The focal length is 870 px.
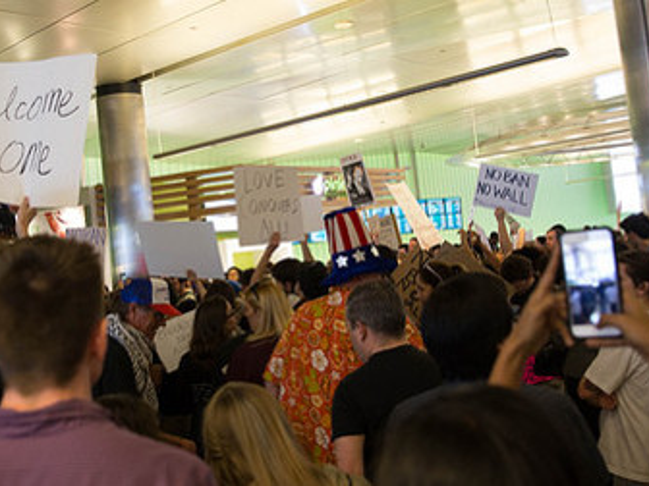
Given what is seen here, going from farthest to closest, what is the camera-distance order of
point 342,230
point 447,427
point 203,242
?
point 203,242
point 342,230
point 447,427

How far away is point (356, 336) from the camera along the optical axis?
307cm

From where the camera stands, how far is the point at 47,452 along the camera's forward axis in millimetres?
1259

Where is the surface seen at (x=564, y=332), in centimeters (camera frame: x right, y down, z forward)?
(44, 16, 163)

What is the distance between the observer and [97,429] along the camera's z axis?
1.30 meters

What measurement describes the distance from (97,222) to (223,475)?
39.6 ft

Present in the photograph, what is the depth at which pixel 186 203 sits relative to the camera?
54.2ft

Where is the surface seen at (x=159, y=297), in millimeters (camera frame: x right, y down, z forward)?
(-969, 323, 5040)

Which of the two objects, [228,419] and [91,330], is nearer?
[91,330]

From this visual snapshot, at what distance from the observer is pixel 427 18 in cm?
1120

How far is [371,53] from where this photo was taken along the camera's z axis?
12.7 metres

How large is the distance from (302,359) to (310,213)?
21.2ft

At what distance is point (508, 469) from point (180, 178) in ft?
52.4

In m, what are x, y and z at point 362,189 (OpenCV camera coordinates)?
(0.33, -0.48, 7.91)

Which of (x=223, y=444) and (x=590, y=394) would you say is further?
(x=590, y=394)

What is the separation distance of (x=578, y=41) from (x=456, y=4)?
13.5 feet

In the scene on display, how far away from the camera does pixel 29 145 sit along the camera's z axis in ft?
11.2

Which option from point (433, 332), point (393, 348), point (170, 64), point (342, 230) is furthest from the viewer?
point (170, 64)

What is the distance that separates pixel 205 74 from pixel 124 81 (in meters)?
1.18

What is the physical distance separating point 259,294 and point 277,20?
6403 millimetres

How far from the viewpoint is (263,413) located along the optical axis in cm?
259

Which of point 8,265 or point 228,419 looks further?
point 228,419

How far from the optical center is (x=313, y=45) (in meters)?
11.7
